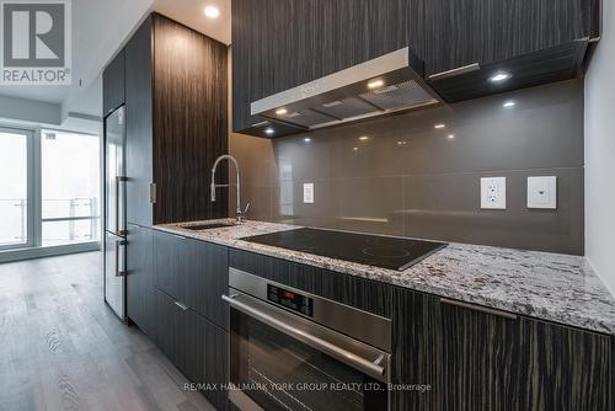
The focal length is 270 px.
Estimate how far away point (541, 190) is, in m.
0.945
